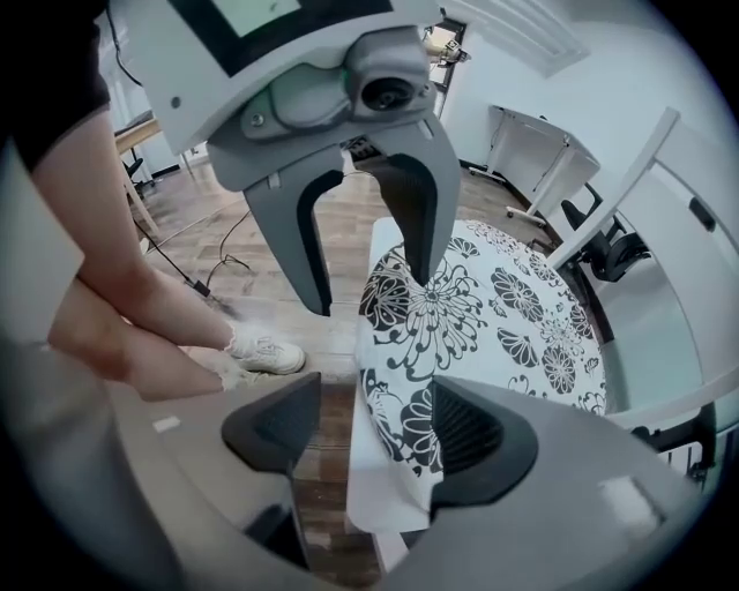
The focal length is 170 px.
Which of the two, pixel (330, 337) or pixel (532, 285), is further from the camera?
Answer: Pixel (330, 337)
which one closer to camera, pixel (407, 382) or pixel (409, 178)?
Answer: Pixel (409, 178)
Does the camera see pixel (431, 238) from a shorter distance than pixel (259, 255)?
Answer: Yep
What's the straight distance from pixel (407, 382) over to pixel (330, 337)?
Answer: Approximately 50.5 centimeters
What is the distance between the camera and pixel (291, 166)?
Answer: Approximately 7.9 centimeters
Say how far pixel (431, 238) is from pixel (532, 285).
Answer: Approximately 25.2 centimeters
